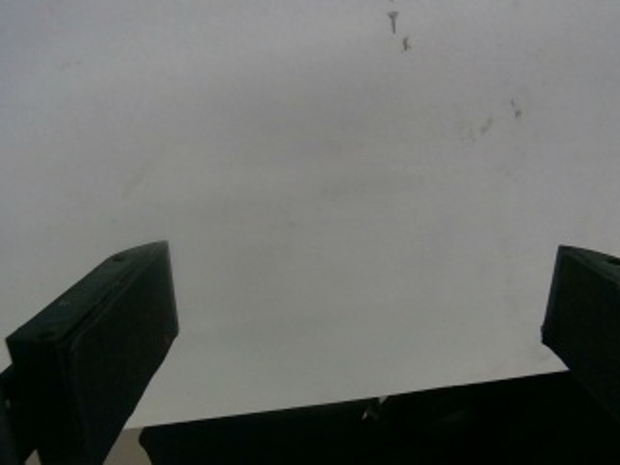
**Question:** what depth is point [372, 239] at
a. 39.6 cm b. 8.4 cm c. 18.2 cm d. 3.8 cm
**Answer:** c.

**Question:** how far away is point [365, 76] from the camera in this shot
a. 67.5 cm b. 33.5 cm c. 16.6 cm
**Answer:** c.

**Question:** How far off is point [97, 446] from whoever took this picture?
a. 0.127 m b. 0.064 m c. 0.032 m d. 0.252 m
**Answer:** b.

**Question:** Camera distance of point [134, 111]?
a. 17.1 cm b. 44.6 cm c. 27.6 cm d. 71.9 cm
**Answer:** a.

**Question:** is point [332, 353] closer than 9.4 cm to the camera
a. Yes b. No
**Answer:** b.

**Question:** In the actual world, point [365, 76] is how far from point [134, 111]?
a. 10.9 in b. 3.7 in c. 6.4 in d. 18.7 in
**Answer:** b.

